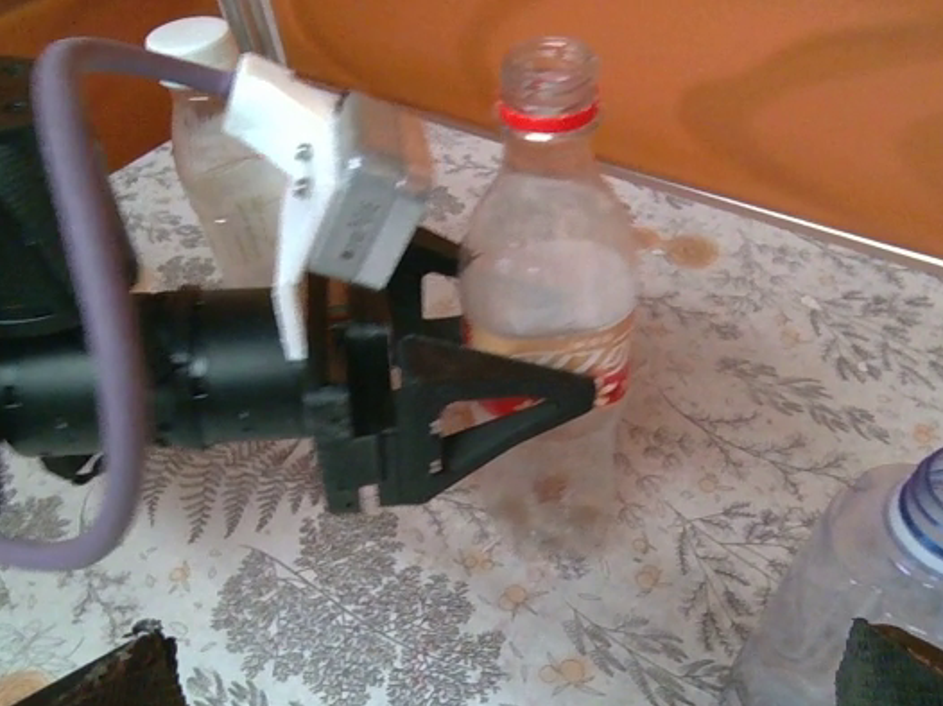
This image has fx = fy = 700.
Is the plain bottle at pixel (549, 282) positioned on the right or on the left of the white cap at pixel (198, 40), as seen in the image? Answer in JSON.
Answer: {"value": "right"}
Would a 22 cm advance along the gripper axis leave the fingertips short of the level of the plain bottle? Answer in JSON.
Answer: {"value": false}
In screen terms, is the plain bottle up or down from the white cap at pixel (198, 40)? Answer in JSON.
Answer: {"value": "down"}
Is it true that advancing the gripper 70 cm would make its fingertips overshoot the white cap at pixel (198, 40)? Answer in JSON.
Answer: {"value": true}
